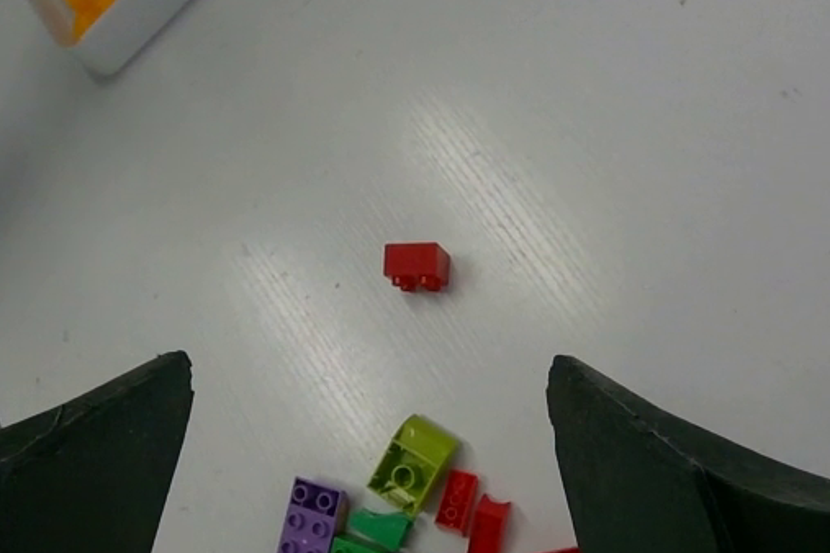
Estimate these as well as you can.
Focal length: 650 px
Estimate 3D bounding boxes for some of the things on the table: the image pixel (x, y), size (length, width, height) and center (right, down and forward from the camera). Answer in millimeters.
- green plastic piece: [419, 452]; [50, 33, 23]; [0, 107, 364] mm
- red toy block: [460, 488]; [32, 17, 17]; [24, 124, 356] mm
- red toy block: [426, 265]; [32, 24, 31]; [3, -3, 383] mm

